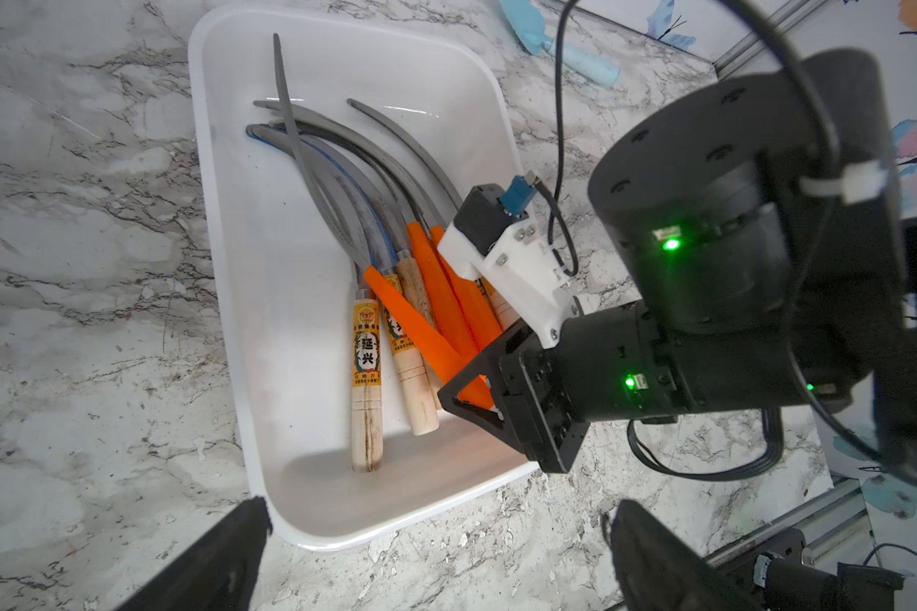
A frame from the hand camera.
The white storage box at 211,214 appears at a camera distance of 21.2 cm.
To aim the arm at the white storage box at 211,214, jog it 13.4 cm to the left and 4.4 cm up.
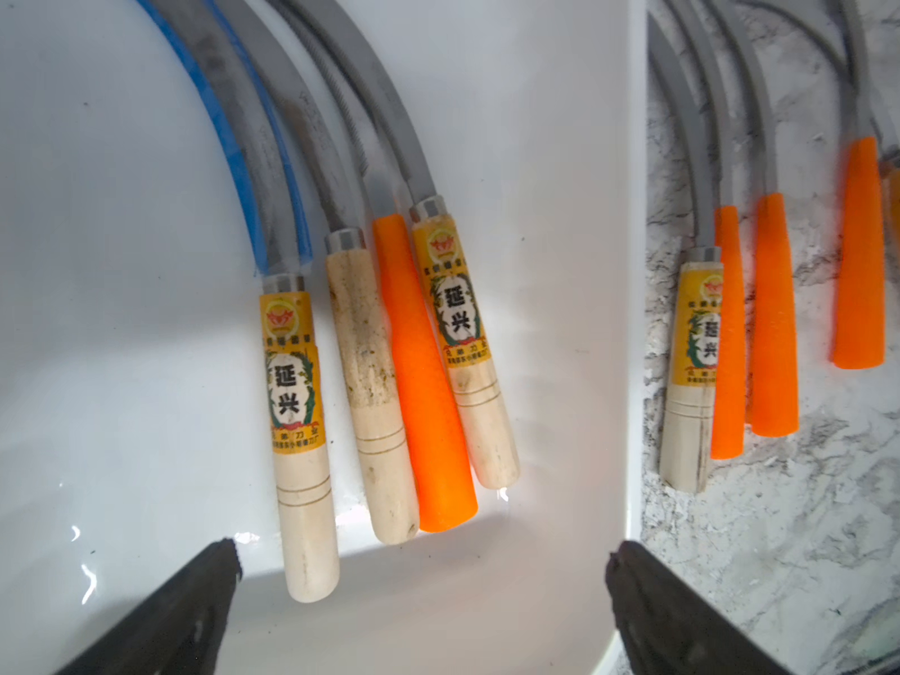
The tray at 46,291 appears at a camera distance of 14.8 cm.
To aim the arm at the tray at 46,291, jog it 14.5 cm to the left and 3.8 cm up.
